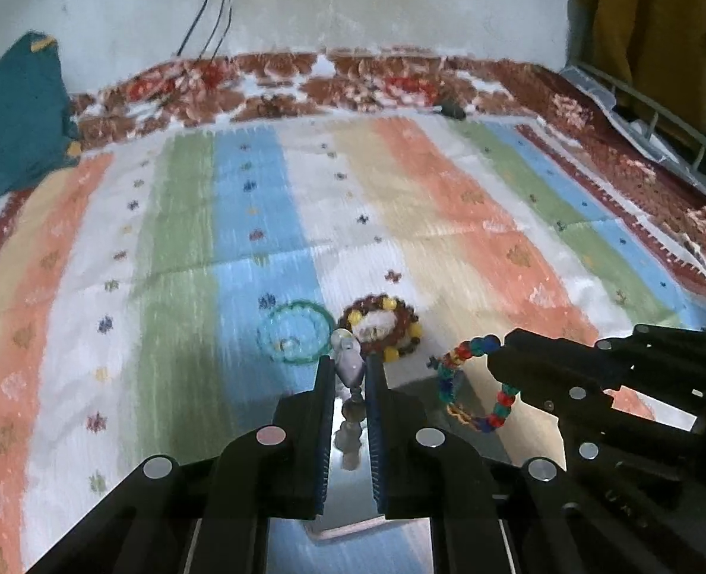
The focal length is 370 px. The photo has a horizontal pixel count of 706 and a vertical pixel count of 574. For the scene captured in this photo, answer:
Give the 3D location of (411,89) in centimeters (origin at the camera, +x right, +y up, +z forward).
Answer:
(15.4, 51.0, 83.9)

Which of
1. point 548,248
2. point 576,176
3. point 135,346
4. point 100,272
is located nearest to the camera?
point 135,346

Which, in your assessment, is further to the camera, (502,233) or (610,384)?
(502,233)

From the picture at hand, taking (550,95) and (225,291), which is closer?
(225,291)

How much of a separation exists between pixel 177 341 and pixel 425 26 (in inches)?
42.67

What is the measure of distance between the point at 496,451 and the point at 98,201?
0.64 m

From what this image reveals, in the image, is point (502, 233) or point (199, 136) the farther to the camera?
point (199, 136)

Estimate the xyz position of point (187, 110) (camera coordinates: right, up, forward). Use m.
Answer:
(-0.382, 0.406, 0.709)

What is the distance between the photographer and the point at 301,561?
209 mm

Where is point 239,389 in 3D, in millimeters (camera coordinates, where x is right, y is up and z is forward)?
(-103, -93, 311)

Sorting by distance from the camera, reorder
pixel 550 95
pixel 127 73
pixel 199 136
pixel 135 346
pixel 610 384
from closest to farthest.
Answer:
pixel 610 384
pixel 135 346
pixel 199 136
pixel 127 73
pixel 550 95

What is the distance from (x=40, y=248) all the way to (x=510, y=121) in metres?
1.07

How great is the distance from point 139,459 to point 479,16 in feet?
4.34

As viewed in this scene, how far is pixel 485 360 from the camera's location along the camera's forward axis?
0.35 meters

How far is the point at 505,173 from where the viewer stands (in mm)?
632

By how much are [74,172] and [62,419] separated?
0.52 m

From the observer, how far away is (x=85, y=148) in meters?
0.60

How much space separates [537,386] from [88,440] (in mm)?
349

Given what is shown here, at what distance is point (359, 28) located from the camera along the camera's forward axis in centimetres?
85.5

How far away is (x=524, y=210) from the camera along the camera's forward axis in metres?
0.55

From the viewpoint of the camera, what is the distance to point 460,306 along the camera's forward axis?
1.306 ft

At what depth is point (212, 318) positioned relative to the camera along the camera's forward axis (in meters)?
0.36

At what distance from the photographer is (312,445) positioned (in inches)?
3.03
